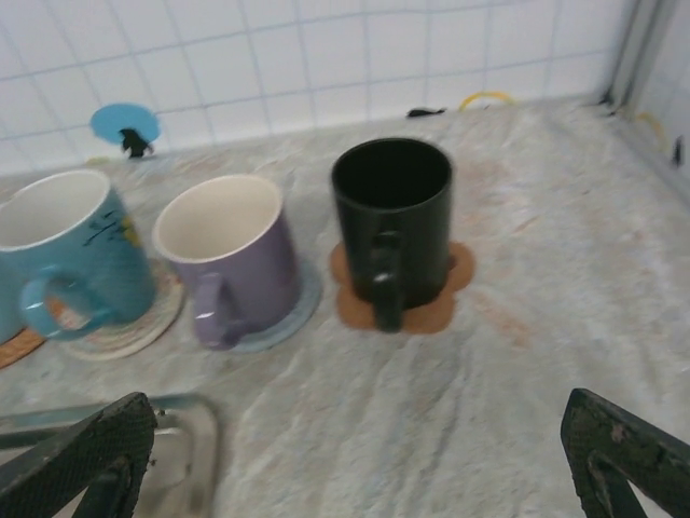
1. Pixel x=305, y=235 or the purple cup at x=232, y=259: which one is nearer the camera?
the purple cup at x=232, y=259
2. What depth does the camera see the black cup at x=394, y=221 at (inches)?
roughly 9.8 in
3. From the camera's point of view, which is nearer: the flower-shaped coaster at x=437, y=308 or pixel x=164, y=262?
the flower-shaped coaster at x=437, y=308
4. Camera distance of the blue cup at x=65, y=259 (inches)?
roughly 10.4 in
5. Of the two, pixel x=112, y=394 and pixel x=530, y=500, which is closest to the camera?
pixel x=530, y=500
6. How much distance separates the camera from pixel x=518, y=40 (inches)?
roughly 19.5 in
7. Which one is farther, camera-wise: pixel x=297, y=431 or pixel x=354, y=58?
pixel x=354, y=58
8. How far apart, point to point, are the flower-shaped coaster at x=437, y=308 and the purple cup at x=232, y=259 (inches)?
roughly 5.9 in
